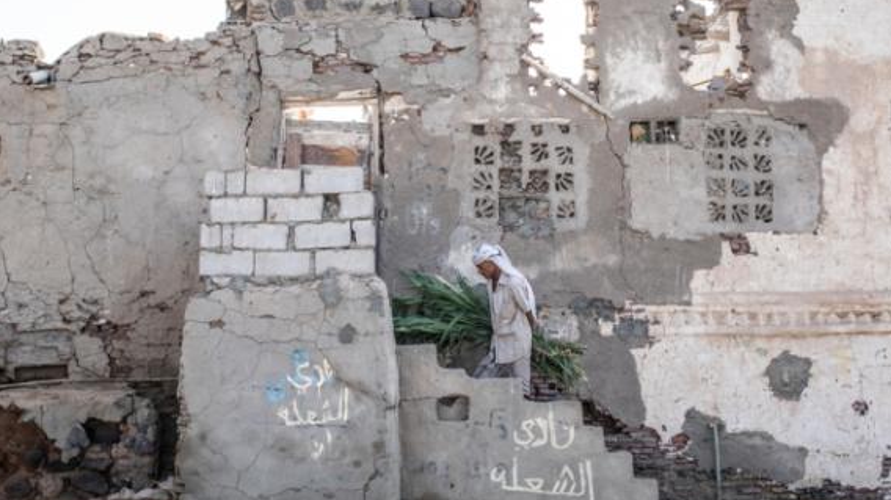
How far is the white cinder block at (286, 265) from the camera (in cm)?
672.7
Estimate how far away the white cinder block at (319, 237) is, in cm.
674.6
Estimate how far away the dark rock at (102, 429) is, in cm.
728.5
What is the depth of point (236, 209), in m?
6.820
